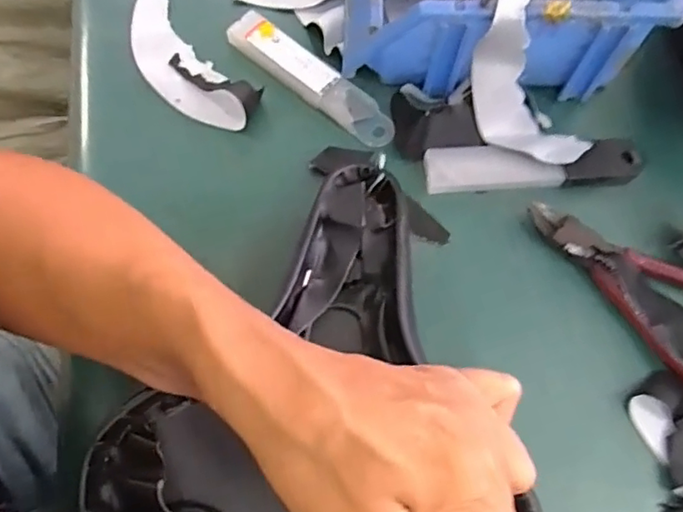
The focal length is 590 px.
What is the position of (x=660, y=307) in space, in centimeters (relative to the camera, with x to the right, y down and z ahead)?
(17.4, 2.8, 32.6)

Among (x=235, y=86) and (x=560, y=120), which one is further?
(x=560, y=120)

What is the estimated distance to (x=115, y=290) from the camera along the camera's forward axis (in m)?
0.218

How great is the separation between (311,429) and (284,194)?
0.199 metres

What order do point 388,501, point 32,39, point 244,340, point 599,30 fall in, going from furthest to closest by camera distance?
point 32,39 > point 599,30 > point 244,340 > point 388,501

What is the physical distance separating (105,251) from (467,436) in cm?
14.7

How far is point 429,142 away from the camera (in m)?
0.353

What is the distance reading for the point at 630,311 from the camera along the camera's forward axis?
321 millimetres

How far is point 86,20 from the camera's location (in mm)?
380

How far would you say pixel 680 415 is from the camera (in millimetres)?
306

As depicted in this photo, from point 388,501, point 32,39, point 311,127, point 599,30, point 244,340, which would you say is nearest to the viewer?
point 388,501

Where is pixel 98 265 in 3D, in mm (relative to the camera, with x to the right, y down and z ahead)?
(-91, 4, 220)

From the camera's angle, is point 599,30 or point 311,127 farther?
point 311,127

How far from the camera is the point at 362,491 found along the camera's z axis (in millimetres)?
183

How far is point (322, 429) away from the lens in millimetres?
186

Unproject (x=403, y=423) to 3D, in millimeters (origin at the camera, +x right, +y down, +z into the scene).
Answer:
(20, 54, 191)

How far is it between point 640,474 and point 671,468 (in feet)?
0.049

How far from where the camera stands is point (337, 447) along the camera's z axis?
0.184 metres

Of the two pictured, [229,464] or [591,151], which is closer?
[229,464]

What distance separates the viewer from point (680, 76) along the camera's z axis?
1.251 feet

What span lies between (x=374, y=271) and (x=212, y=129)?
0.148 m

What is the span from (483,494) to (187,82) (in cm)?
29.9

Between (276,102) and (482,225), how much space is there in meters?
0.148
